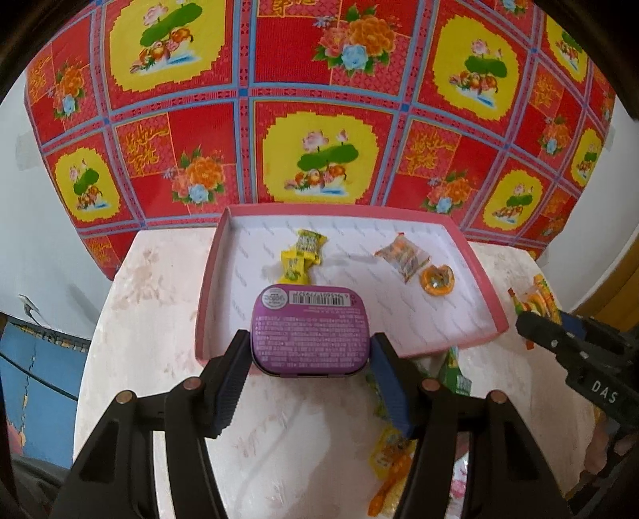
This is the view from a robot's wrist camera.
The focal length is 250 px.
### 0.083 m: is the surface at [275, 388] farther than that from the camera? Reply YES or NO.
YES.

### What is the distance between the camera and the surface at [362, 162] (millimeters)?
228 mm.

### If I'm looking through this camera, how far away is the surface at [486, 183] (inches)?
9.4 in.

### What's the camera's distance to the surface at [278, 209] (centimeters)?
26.0 cm.

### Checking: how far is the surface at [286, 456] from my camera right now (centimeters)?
13.5 cm.

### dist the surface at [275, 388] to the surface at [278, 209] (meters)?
0.181 m.

